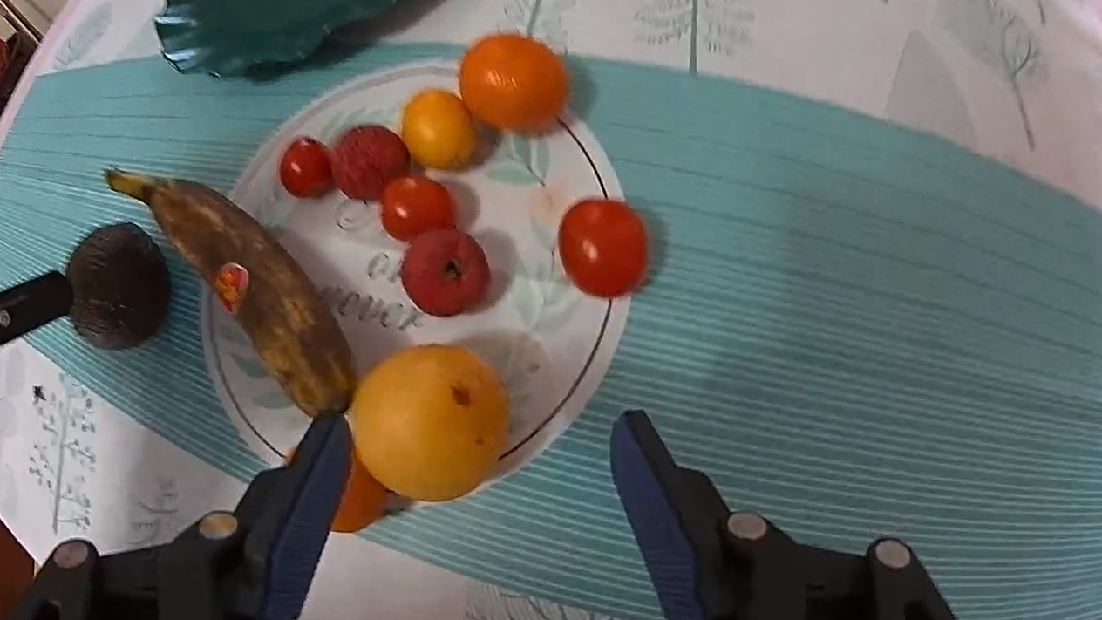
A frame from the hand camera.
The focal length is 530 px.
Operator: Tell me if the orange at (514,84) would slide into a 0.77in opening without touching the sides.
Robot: No
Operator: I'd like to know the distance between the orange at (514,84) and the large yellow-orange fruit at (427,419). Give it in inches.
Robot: 4.9in
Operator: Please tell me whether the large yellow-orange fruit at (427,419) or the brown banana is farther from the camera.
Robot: The brown banana
